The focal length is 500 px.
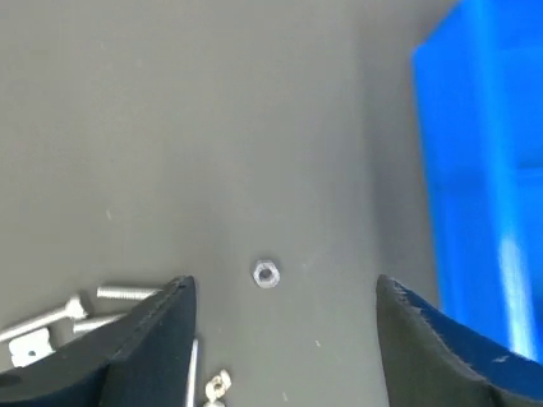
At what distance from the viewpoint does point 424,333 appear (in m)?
0.096

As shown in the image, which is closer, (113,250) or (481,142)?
(481,142)

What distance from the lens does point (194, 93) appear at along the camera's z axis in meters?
0.283

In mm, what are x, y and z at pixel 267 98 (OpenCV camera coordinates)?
(-2, -59, 284)

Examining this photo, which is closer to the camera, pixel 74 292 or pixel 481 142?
pixel 481 142

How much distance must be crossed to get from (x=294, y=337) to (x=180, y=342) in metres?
0.155

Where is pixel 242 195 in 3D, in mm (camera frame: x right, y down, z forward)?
(-16, -4, 279)

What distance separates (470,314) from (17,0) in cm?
29.6

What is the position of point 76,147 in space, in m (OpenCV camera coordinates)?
(-0.107, -0.031, 0.277)

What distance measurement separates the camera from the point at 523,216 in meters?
0.280

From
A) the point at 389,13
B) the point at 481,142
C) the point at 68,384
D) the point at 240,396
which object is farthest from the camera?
the point at 389,13

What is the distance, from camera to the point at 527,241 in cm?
27.9

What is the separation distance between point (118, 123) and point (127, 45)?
0.146 ft

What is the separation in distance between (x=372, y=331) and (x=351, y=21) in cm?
17.8

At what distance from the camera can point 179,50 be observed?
0.284 metres

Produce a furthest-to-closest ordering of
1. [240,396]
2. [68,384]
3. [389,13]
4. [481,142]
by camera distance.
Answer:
1. [389,13]
2. [240,396]
3. [481,142]
4. [68,384]

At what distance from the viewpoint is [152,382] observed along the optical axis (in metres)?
0.102

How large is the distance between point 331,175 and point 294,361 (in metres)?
0.106

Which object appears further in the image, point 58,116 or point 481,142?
point 58,116

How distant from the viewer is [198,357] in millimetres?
269

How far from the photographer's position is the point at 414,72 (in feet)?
0.943

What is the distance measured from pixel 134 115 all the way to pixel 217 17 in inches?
2.88

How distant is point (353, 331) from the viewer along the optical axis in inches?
10.83
